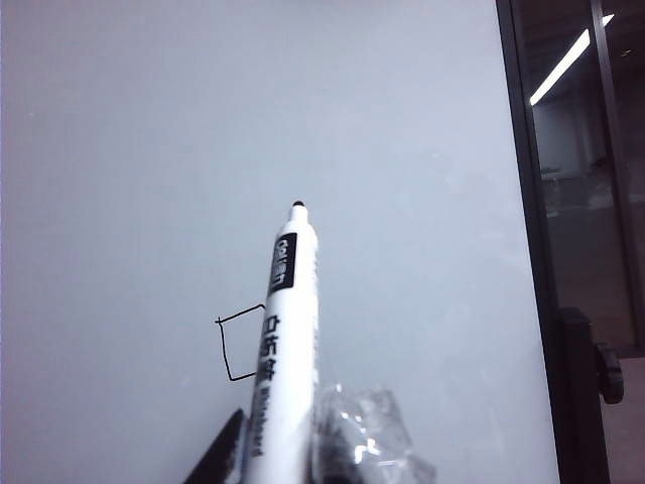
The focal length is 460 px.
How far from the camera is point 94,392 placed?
486mm

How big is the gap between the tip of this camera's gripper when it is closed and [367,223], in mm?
325

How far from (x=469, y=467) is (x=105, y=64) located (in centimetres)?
52.9

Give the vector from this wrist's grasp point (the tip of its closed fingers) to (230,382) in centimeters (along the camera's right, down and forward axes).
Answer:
(-8.8, 10.4, 35.9)

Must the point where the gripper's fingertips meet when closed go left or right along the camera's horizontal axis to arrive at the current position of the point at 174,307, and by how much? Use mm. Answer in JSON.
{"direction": "left", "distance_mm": 144}

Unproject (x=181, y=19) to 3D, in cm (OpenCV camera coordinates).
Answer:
(-14.4, -21.7, 45.3)

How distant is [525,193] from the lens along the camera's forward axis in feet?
1.268

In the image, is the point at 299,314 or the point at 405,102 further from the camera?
the point at 405,102

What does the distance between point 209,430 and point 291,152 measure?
0.950ft

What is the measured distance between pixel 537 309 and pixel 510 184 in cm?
10.8

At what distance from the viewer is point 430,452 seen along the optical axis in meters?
0.425

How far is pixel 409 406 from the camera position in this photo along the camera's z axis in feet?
1.385

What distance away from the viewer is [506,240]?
39.0cm

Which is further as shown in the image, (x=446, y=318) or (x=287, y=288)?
(x=446, y=318)

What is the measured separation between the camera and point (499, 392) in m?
0.404

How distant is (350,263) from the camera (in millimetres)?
418

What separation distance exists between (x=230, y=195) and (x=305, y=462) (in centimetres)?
38.3

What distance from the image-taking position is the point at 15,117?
497 millimetres

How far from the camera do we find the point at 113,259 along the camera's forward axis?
0.471 metres

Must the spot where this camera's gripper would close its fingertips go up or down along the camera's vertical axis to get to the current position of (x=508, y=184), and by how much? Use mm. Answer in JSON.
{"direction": "up", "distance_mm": 85}

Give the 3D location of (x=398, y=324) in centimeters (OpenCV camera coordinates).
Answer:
(6.4, 7.6, 41.5)

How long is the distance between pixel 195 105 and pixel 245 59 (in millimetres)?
66

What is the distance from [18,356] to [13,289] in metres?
0.072

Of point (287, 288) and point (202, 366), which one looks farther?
point (202, 366)

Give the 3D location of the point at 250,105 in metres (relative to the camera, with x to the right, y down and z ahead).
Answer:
(-0.075, -0.129, 0.439)
